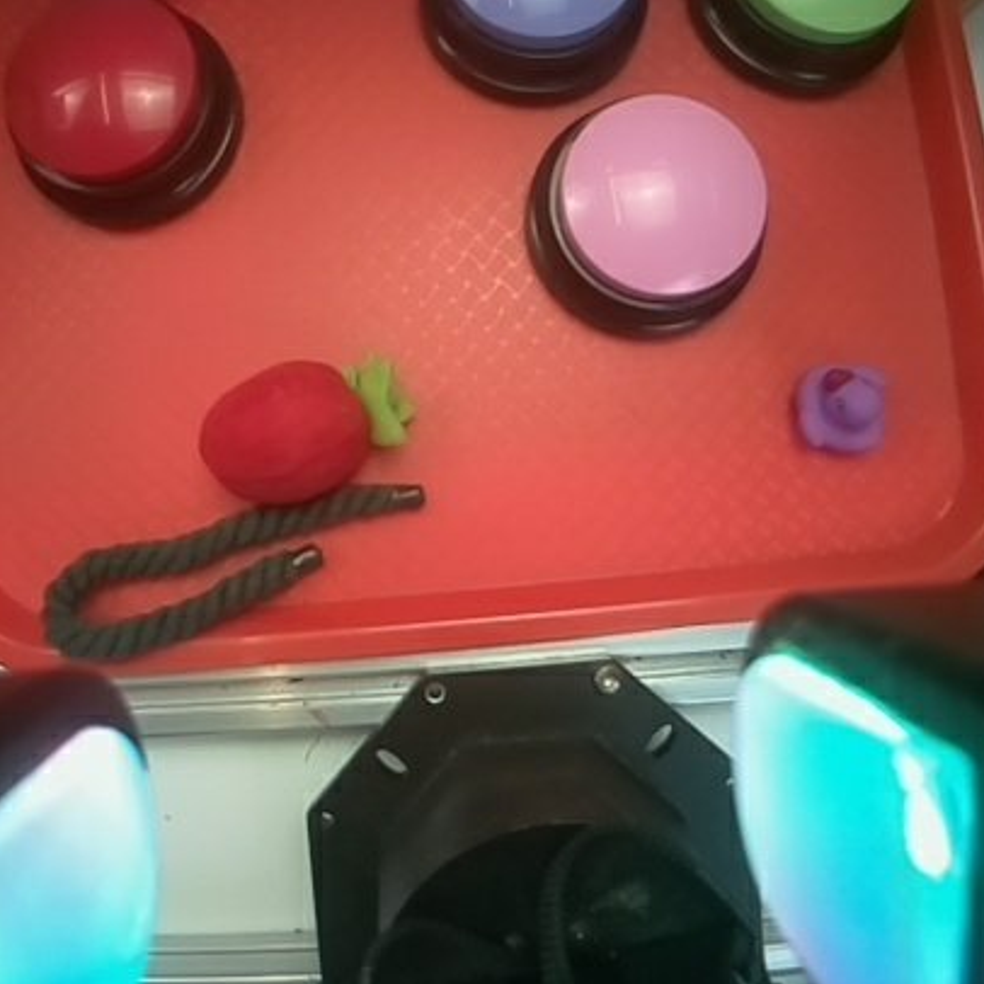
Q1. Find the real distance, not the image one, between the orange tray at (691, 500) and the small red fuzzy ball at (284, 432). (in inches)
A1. roughly 5.9 inches

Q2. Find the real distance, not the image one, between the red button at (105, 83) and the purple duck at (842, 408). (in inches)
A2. roughly 11.0 inches

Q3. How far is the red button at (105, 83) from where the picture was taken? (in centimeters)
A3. roughly 26.5 centimeters

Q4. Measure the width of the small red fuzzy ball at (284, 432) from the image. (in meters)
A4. roughly 0.054 meters

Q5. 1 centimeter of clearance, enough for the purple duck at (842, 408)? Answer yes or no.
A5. no

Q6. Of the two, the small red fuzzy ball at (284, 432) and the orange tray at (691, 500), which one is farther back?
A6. the orange tray

